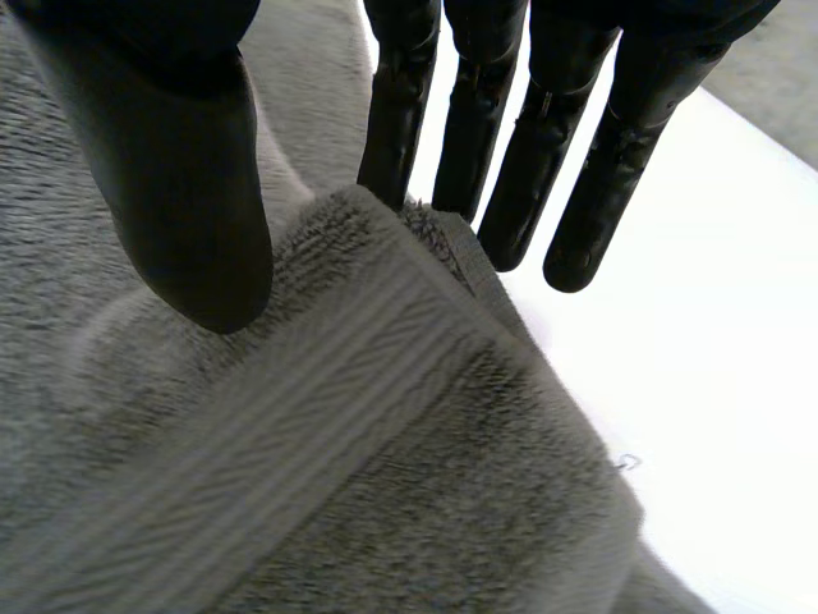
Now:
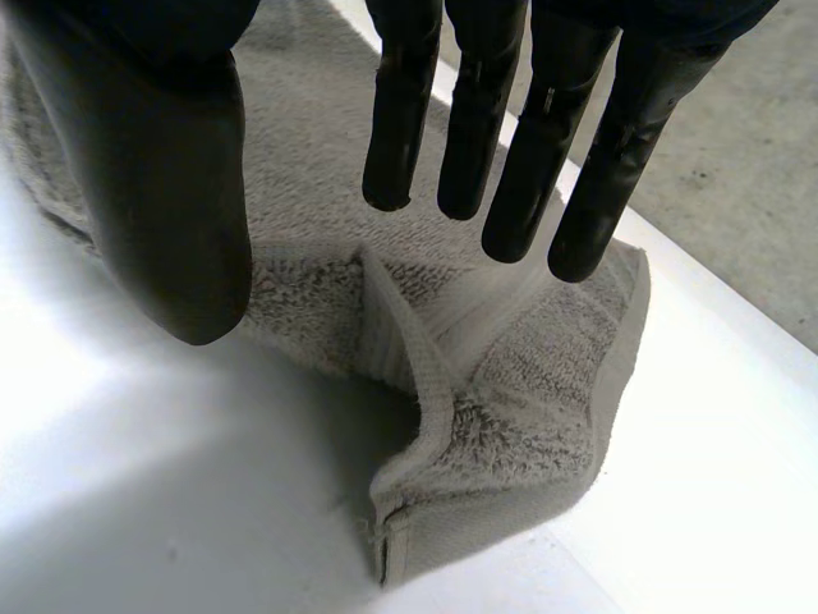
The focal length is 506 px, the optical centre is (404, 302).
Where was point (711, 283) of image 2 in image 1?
[761, 145]
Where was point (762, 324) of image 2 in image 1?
[815, 184]
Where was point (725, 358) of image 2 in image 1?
[764, 223]
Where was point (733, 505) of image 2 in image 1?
[749, 357]
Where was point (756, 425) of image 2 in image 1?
[787, 285]
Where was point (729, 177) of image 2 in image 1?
[793, 21]
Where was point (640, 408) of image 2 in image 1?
[666, 275]
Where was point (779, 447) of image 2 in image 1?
[808, 304]
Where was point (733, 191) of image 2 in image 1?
[796, 38]
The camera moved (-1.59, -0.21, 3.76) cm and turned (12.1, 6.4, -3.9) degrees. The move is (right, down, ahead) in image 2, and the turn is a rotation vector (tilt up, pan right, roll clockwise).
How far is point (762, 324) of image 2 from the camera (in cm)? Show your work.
Match in image 1: (815, 184)
Lens distortion: small
Corrected for the turn = (815, 184) rotated by (-12.1, -6.4, 3.9) degrees = (725, 321)
Parallax in x = 725 − 762 = -37 px
Pixels from centre = 725 − 404 = 321 px
Depth = (focal length × move right − pixels from centre × move ahead) / parallax = (506 × (-1.59) − 321 × 3.76) / (-37) = (-804.54 − 1206.96) / (-37) = -2011.5 / (-37) = 54.4 cm
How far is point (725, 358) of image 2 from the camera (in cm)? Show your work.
Match in image 1: (764, 223)
Lens distortion: small
Corrected for the turn = (764, 223) rotated by (-12.1, -6.4, 3.9) degrees = (684, 353)
Parallax in x = 684 − 725 = -41 px
Pixels from centre = 684 − 404 = 280 px
Depth = (focal length × move right − pixels from centre × move ahead) / parallax = (506 × (-1.59) − 280 × 3.76) / (-41) = (-804.54 − 1052.8) / (-41) = -1857.34 / (-41) = 45.3 cm
